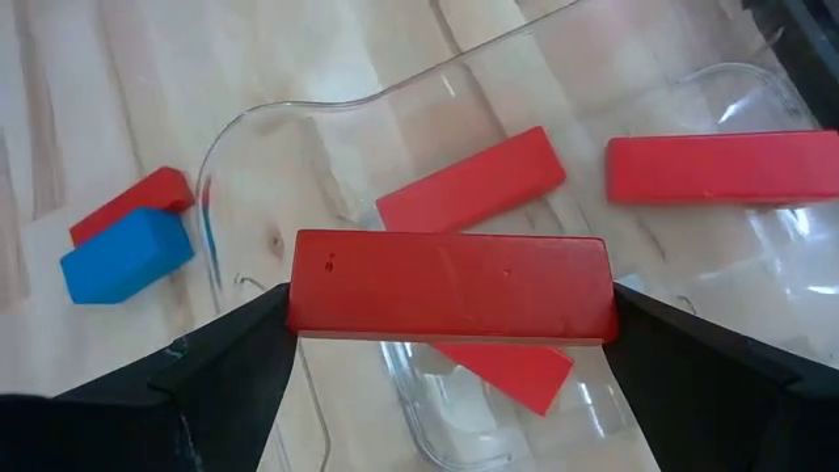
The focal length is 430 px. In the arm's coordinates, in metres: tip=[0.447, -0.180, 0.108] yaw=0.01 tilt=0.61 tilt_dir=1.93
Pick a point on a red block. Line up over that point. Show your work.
Red block: at (450, 289)
Spot straight below the gripper: (458, 304)
Offset right in the picture ≈ 0.000 m
Offset up in the picture ≈ 0.003 m
Picture right, in the arm's axes = (cos(yaw), sin(yaw)) = (cos(0.01), sin(0.01)) = (1.000, 0.010)
Picture up, in the arm's axes = (-sin(yaw), cos(yaw)) = (-0.010, 1.000)
Move = offset right × picture right + offset up × picture up = 0.000 × (1.000, 0.010) + 0.003 × (-0.010, 1.000) = (0.000, 0.003) m
New position = tip + move = (0.447, -0.180) + (0.000, 0.003) = (0.447, -0.177) m
Length of the move = √(0.000² + 0.003²) = 0.003 m
Lined up to begin with (within 0.02 m)? 0.003 < 0.02, so yes
